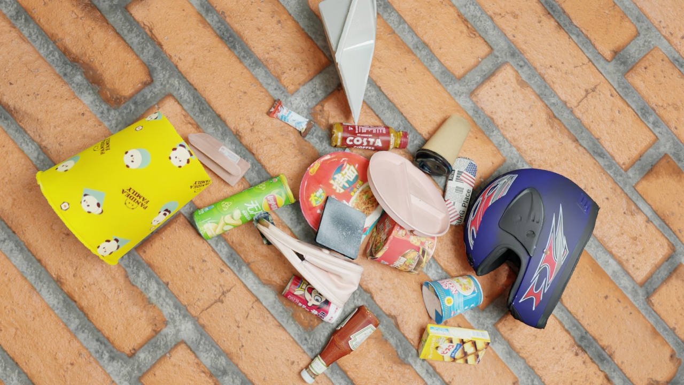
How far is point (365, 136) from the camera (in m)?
1.101
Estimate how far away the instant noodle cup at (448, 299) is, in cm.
110.2
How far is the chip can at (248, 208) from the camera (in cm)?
108.0
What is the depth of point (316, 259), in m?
0.966
